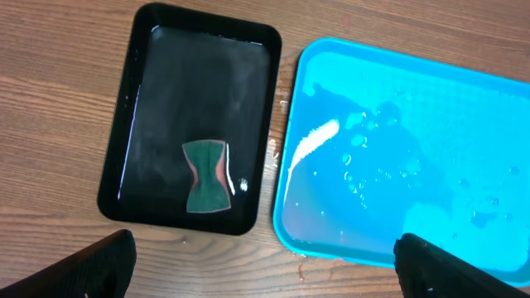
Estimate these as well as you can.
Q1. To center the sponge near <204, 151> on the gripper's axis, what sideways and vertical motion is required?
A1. Left 75 millimetres, down 76 millimetres.

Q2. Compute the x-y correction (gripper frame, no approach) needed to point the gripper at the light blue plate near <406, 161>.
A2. Right 207 millimetres, down 117 millimetres.

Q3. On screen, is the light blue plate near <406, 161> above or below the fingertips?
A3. Above.

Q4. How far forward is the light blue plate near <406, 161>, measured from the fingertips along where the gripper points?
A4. 277 millimetres.

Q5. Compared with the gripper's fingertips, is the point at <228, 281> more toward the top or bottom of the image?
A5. Bottom.

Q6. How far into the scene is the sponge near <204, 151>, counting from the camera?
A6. 332 millimetres.

